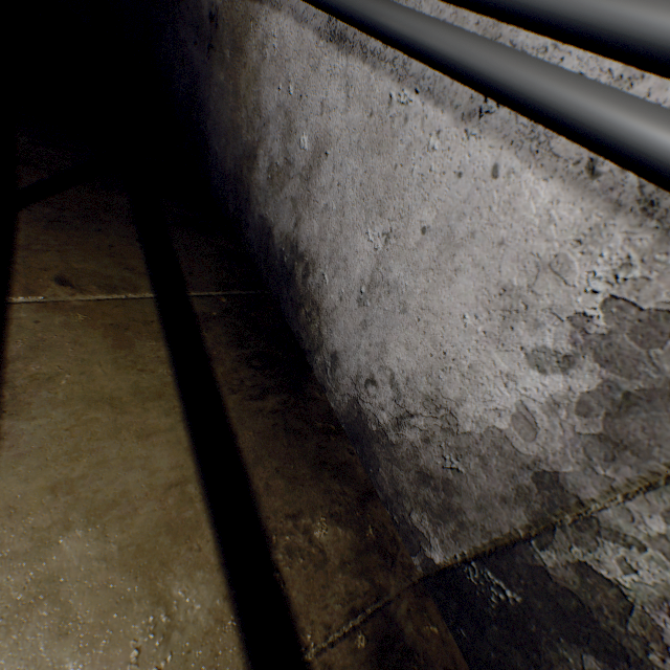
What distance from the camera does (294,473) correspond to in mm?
1052

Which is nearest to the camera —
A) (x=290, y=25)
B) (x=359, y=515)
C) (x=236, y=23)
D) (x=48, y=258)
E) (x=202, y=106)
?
(x=359, y=515)

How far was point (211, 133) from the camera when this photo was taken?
191cm

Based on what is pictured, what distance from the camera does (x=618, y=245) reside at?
20.4 inches

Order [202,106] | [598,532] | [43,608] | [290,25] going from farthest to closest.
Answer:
[202,106] → [290,25] → [43,608] → [598,532]

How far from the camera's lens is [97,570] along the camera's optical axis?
2.44ft

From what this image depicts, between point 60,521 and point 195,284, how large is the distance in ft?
3.16

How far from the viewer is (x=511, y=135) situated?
2.06ft

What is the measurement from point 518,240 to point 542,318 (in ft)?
0.51

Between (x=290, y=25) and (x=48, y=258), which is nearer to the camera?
(x=290, y=25)

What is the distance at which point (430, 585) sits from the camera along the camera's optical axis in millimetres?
946

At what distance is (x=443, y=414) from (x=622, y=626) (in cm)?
46

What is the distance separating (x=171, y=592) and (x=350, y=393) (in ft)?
2.31

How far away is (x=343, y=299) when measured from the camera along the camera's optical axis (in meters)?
1.14

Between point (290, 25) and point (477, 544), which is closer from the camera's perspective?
point (477, 544)

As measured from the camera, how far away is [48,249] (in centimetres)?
132

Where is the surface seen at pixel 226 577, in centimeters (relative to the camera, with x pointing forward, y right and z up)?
(82, -26, -59)

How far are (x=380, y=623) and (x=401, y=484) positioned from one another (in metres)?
0.34

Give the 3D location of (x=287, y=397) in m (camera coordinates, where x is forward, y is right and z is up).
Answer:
(1.24, -0.18, -0.23)

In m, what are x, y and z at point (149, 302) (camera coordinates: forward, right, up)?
(1.32, -0.73, 0.13)

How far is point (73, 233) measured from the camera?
1.43 meters

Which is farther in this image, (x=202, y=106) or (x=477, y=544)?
(x=202, y=106)

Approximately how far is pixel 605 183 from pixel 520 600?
0.83m
